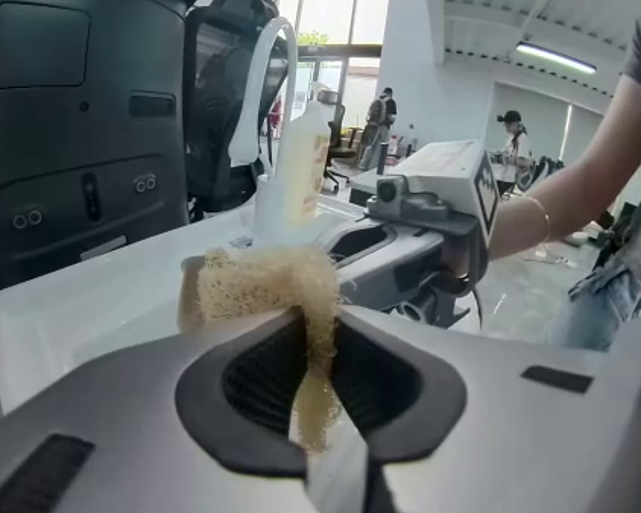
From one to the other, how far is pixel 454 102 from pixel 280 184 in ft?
14.338

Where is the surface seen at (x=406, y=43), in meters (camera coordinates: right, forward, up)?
(1.606, 2.765, 3.646)

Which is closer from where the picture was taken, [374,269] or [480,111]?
[374,269]

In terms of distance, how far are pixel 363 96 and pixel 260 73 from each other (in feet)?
16.273

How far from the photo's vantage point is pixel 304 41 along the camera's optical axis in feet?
12.227

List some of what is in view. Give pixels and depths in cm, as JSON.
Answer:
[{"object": "sponge", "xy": [251, 287], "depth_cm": 10.5}]

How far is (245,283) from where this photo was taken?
105 millimetres

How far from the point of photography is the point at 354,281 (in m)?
0.127

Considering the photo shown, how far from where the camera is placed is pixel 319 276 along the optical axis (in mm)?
98

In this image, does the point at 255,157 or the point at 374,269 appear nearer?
the point at 374,269

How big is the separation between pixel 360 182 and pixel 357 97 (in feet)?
13.955

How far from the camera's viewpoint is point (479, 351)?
0.063 metres

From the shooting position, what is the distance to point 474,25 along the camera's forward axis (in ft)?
5.751

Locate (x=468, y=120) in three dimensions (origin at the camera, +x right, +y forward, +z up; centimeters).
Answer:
(265.3, 311.7, 222.1)

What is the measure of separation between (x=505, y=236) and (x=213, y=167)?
854 millimetres

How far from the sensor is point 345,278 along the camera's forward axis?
0.128m

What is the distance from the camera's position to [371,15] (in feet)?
9.505

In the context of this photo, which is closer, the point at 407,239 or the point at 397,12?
the point at 407,239
